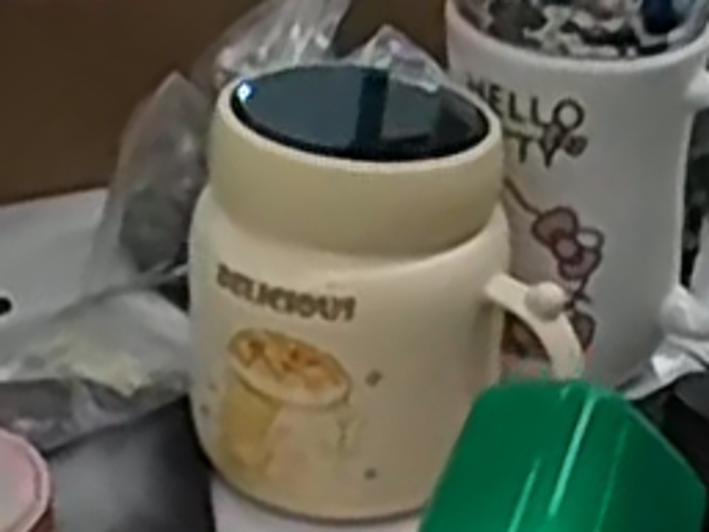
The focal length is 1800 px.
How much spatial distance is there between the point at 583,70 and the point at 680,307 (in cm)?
9.5

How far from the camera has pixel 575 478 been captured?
0.201 meters

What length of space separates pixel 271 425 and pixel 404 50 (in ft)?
0.551

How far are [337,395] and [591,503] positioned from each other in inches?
10.56

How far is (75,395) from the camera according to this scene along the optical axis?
1.759 feet

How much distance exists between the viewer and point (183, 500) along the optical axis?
0.499 metres

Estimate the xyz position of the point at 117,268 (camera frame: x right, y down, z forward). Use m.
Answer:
(-0.077, 0.001, 0.602)

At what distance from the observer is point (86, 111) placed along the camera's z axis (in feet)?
2.062

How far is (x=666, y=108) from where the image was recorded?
1.673ft

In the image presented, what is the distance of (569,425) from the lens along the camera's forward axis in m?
0.202

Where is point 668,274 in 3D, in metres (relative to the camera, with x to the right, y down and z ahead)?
(0.096, 0.002, 0.548)

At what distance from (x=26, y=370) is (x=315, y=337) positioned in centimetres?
12.2

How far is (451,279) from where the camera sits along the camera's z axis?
46.9 cm

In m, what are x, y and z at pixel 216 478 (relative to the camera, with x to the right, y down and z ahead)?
(-0.038, 0.059, 0.506)

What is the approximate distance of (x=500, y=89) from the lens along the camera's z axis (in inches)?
19.72

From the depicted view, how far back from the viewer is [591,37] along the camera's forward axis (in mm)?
500

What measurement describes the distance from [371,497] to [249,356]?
5.1 cm
